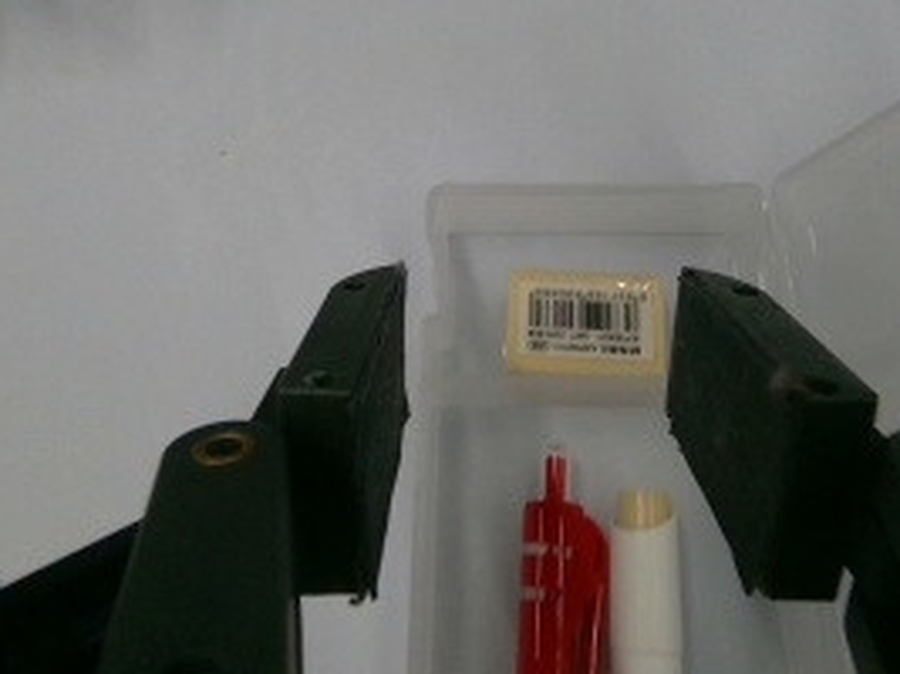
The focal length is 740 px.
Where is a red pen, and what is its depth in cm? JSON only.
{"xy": [564, 574], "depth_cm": 13.6}
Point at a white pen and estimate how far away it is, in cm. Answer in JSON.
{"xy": [642, 574], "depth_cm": 13.2}
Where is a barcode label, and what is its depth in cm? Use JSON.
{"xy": [584, 321], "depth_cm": 15.0}
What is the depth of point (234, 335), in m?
0.167
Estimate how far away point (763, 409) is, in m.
0.076
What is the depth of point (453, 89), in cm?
19.2
